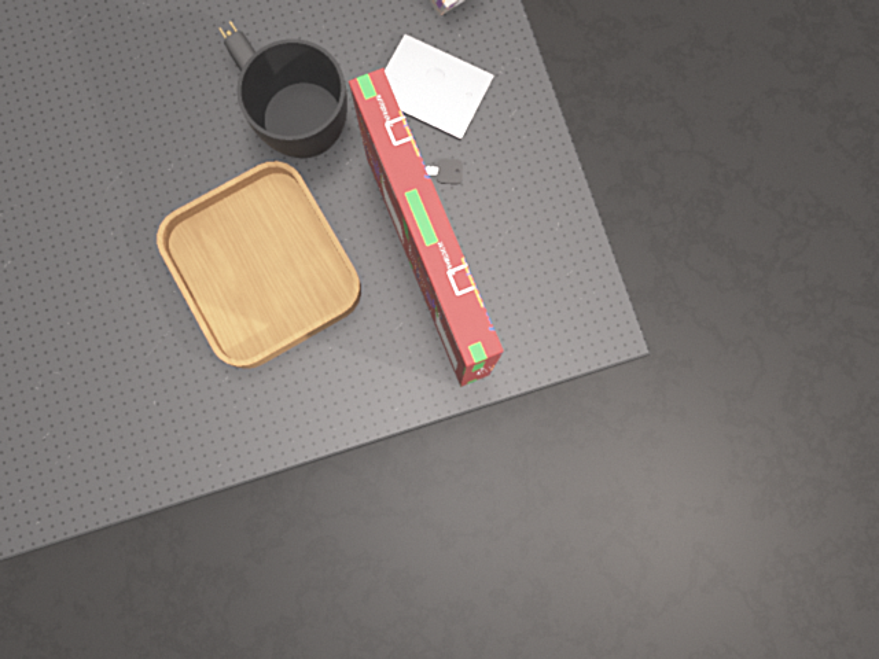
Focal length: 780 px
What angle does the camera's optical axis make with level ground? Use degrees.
80
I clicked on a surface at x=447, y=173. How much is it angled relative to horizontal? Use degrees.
0
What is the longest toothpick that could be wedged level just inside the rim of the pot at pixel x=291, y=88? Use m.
0.096
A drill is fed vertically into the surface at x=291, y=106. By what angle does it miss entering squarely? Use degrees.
0
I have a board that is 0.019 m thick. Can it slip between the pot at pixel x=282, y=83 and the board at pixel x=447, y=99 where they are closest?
Yes.
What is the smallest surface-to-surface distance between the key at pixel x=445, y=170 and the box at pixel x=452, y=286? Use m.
0.013
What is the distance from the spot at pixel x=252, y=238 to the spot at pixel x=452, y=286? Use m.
0.274
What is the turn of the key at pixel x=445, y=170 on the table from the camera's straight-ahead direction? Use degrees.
87
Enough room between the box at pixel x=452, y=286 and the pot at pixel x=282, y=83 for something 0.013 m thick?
Yes.
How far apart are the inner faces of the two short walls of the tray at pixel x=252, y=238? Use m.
0.164
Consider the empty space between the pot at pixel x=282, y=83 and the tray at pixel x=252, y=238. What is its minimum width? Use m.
0.009
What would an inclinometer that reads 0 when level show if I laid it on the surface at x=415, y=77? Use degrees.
0
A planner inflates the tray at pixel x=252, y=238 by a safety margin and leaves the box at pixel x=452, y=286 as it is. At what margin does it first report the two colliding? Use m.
0.053
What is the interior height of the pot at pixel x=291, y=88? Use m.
0.066
